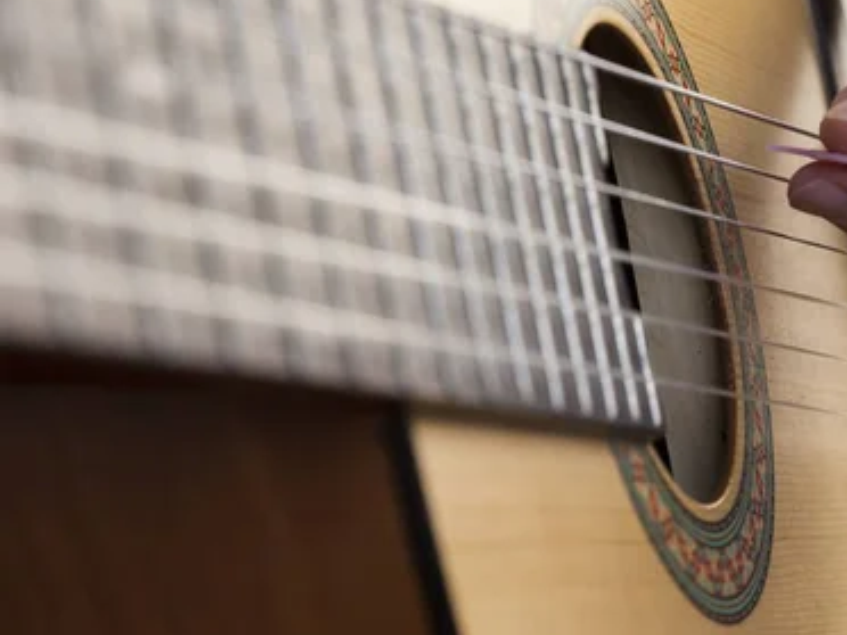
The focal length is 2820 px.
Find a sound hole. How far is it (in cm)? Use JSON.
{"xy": [670, 290], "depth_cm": 48.7}
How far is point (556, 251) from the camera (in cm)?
40.6
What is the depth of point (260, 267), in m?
0.357
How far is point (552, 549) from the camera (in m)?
0.407
